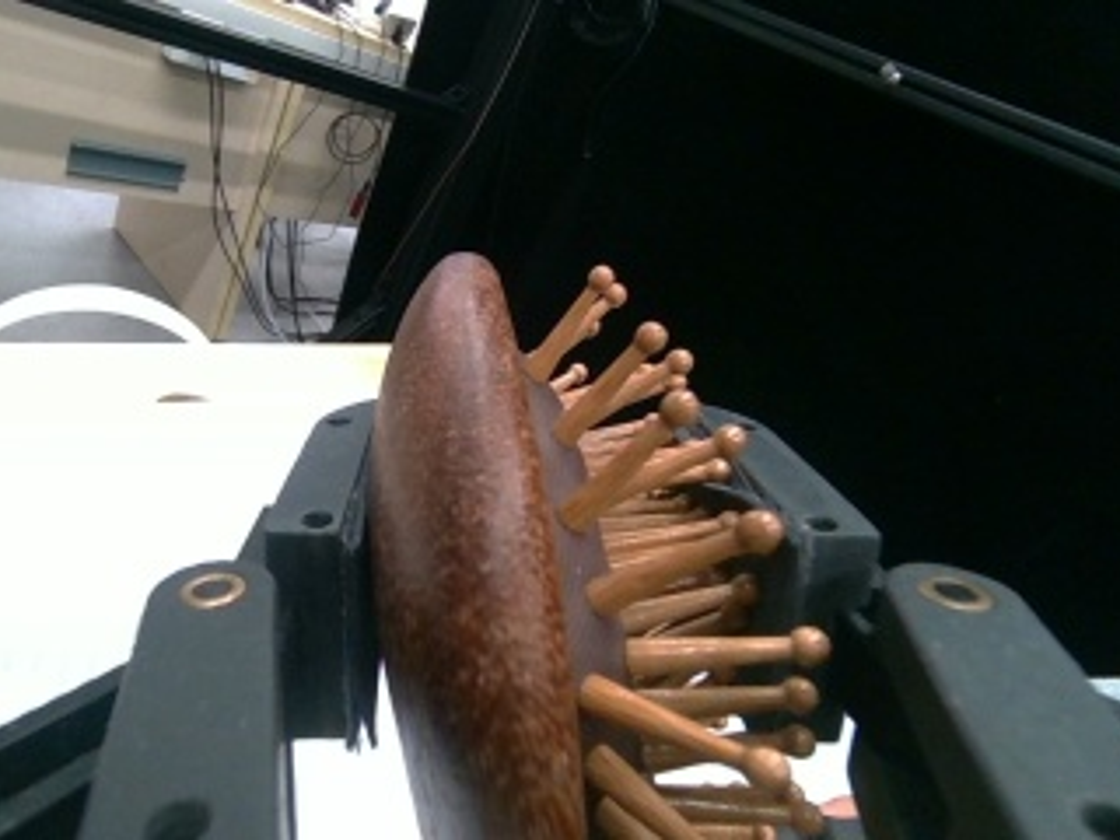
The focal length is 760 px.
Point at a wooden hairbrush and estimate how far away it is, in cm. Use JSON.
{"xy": [607, 659], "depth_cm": 8.2}
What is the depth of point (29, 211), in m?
1.89
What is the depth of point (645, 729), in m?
0.07
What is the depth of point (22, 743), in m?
0.07
